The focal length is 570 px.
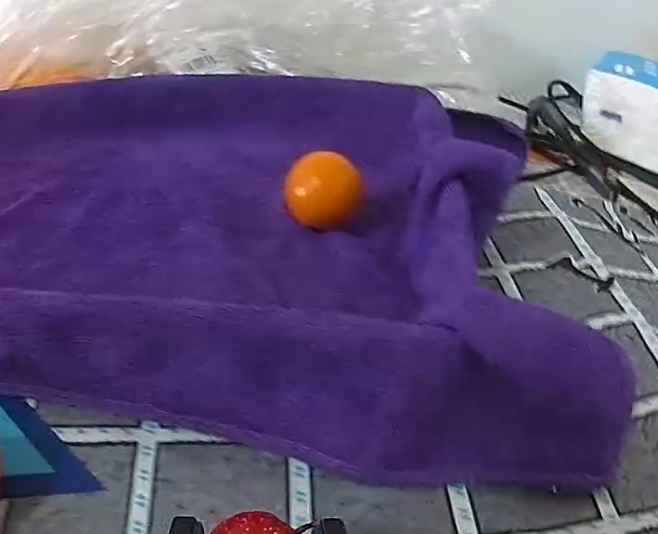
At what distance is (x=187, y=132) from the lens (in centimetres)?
30.8

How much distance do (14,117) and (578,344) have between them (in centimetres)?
32.7

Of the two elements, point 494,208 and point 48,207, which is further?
point 48,207

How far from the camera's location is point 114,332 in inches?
5.63

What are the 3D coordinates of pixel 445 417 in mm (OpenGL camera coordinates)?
(30, -37, -139)

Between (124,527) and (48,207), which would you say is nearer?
(124,527)

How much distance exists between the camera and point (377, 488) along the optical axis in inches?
5.58

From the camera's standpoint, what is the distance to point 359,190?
0.226m

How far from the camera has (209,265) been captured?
0.681ft

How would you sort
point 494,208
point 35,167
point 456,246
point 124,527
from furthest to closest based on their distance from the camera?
1. point 35,167
2. point 494,208
3. point 456,246
4. point 124,527

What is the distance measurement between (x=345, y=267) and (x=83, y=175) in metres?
0.152

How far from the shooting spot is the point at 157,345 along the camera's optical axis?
5.65 inches

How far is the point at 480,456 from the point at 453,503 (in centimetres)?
1.4

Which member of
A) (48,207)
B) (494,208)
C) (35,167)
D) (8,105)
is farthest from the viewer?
(8,105)

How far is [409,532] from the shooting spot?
13.1 cm

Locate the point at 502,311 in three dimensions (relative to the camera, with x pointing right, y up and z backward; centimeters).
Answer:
(4.5, -1.0, -14.5)

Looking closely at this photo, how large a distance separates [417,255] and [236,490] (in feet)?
0.351

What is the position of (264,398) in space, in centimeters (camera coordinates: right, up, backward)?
(-1.6, -3.4, -14.4)

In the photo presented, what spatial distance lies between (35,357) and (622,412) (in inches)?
6.62

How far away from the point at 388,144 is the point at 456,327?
0.553 feet

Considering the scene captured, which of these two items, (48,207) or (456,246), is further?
(48,207)

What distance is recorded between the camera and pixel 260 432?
0.484ft

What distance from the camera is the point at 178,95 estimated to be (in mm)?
308
